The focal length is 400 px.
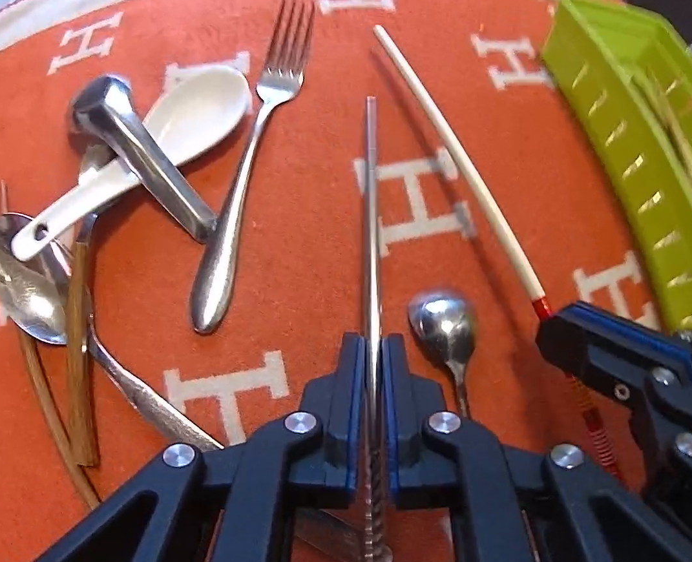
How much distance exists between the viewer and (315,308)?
145 mm

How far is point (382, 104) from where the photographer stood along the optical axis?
6.76 inches

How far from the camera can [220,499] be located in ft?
0.236

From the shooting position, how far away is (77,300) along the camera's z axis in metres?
0.126

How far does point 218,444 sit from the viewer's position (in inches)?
4.98

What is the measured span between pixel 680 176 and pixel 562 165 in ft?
0.209

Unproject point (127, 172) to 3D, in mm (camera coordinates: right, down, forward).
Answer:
(-89, -41, 138)

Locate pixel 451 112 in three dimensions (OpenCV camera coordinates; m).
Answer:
(0.050, -0.081, 0.174)

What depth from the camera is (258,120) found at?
0.160 meters

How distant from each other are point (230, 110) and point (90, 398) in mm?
132

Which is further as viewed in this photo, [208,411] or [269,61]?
[269,61]

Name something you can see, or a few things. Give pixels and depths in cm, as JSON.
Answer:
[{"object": "white ceramic spoon", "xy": [179, 128], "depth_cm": 15.1}, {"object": "fork", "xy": [263, 121], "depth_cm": 16.0}, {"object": "steel scoop", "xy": [140, 154], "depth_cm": 13.7}, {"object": "small steel spoon", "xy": [444, 331], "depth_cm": 14.0}, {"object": "cream chopstick", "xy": [462, 157], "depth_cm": 14.8}, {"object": "metal chopstick", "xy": [371, 218], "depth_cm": 15.2}]

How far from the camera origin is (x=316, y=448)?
0.081 meters

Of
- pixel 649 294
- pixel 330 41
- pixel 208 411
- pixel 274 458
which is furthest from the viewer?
pixel 330 41

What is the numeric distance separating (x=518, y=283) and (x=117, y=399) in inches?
6.51

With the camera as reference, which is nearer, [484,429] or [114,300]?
[484,429]

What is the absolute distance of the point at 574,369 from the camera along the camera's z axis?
11.1 centimetres

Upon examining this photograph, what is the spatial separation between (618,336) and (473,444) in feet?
0.213
